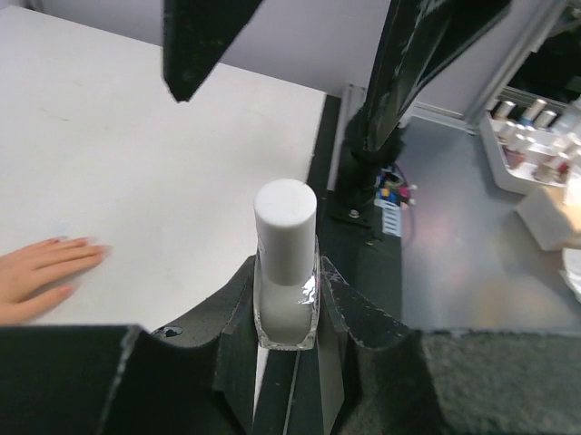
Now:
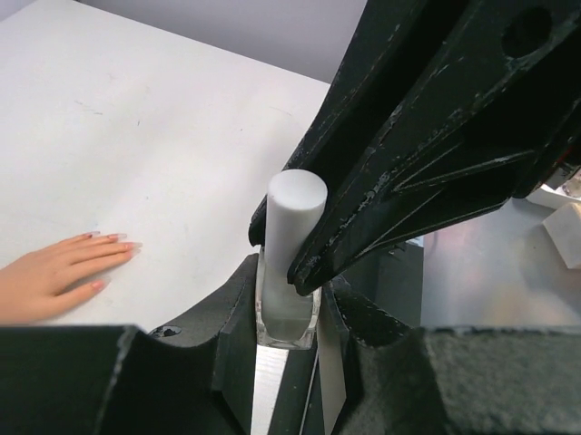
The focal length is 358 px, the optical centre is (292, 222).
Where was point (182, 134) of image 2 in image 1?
[153, 137]
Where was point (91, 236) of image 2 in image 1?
[58, 240]
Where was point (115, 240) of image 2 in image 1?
[84, 244]
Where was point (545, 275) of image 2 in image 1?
[522, 258]
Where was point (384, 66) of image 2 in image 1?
moved
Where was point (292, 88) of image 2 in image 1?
[264, 90]
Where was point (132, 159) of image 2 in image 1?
[102, 163]
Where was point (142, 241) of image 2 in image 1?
[112, 244]
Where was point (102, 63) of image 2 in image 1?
[68, 71]
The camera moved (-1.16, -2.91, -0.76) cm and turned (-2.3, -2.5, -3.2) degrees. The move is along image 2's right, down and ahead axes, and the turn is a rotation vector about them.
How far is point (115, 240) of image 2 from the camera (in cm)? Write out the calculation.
Match in image 1: (84, 244)
Lens distortion: small
Without the rotation = (84, 244) rotated by (2.3, 2.5, 3.2) degrees = (104, 218)
Parallax in y = 218 − 240 = -22 px
Pixels from centre = 218 − 222 = -4 px
Depth = (focal length × move down − pixels from centre × move ahead) / parallax = (358 × (-2.91) − (-4) × (-0.76)) / (-22) = (-1041.78 − 3.04) / (-22) = -1044.82 / (-22) = 47.5 cm
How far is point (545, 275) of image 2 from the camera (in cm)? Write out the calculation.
Match in image 1: (522, 258)
Lens distortion: small
Without the rotation = (522, 258) rotated by (2.3, 2.5, 3.2) degrees = (542, 258)
Parallax in y = 258 − 275 = -17 px
Pixels from centre = 258 − 222 = 36 px
Depth = (focal length × move down − pixels from centre × move ahead) / parallax = (358 × (-2.91) − 36 × (-0.76)) / (-17) = (-1041.78 − (-27.36)) / (-17) = -1014.42 / (-17) = 59.7 cm
